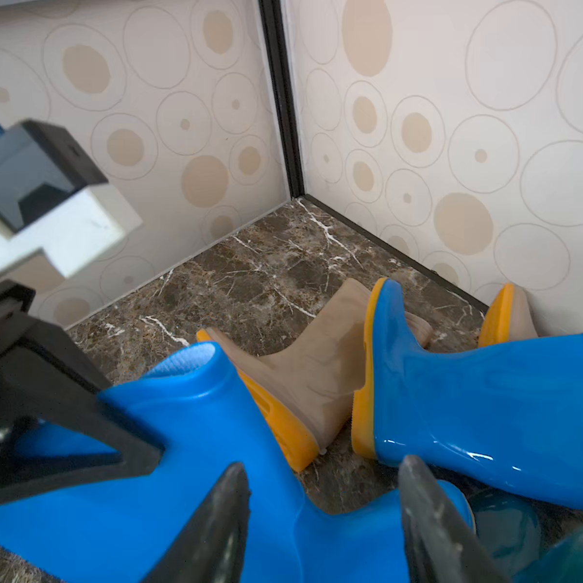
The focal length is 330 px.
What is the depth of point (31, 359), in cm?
13.5
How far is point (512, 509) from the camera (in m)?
0.330
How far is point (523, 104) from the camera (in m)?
0.394
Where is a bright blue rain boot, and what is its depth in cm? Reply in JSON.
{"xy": [510, 414], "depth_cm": 35.0}
